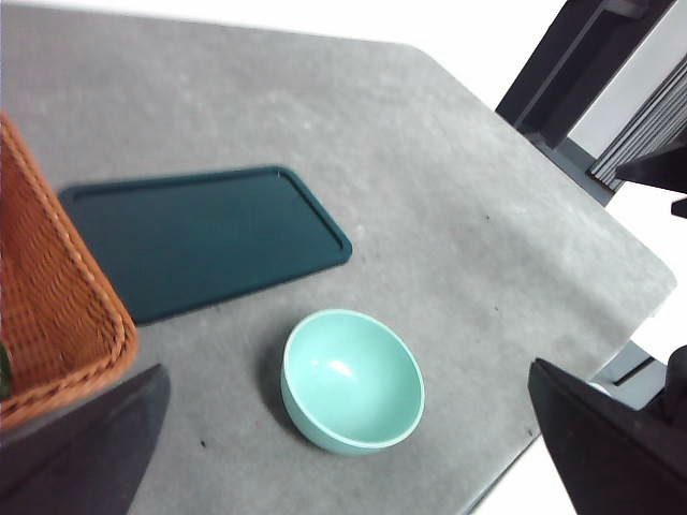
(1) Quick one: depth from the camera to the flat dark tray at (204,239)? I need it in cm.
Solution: roughly 48.3 cm
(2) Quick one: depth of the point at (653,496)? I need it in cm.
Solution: roughly 7.9 cm
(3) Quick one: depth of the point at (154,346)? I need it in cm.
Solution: roughly 39.0 cm
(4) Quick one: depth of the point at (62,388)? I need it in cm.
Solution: roughly 28.2 cm
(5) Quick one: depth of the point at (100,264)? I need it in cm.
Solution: roughly 41.5 cm
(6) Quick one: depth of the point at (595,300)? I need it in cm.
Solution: roughly 72.2 cm
